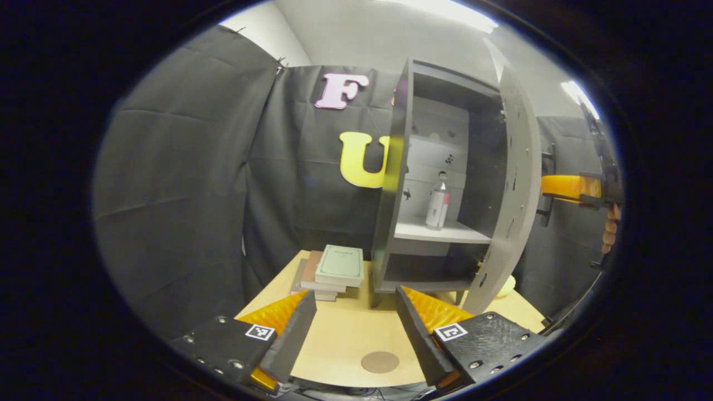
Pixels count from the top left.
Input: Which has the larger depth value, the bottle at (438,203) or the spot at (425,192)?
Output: The spot at (425,192) is more distant.
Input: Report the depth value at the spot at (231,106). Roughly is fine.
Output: Maybe 61 centimetres.
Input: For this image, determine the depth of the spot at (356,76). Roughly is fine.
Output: 90 centimetres.
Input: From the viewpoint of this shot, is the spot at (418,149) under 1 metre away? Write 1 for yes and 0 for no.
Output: 1
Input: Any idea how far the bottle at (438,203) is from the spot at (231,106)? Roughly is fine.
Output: It's about 107 centimetres.
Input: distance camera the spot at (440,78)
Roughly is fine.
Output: Its depth is about 41 centimetres.
